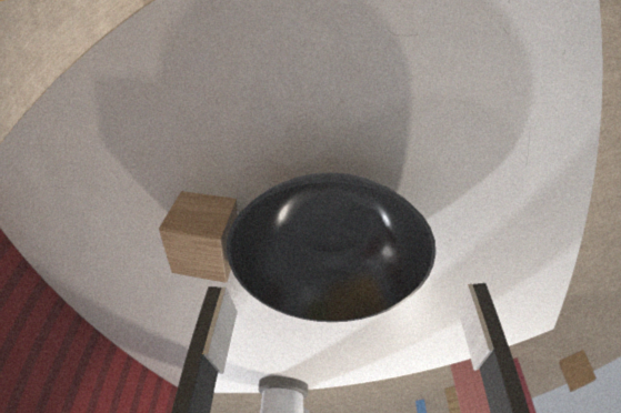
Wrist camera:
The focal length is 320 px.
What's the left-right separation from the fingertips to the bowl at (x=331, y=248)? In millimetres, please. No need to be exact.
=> left by 14
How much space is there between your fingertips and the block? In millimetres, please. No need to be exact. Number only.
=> 135
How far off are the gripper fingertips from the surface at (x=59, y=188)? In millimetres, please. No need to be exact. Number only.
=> 332
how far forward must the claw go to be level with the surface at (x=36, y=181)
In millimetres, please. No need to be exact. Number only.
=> 122
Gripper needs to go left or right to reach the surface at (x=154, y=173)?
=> left
